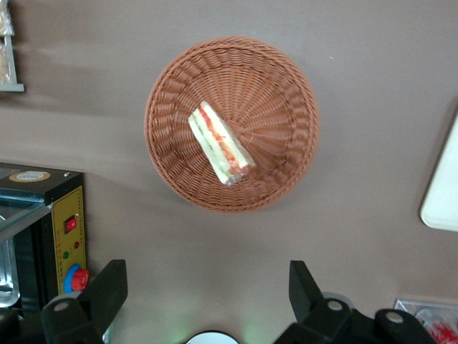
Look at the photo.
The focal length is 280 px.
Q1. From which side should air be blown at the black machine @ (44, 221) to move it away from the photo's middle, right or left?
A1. Right

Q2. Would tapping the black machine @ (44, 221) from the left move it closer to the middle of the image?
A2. Yes

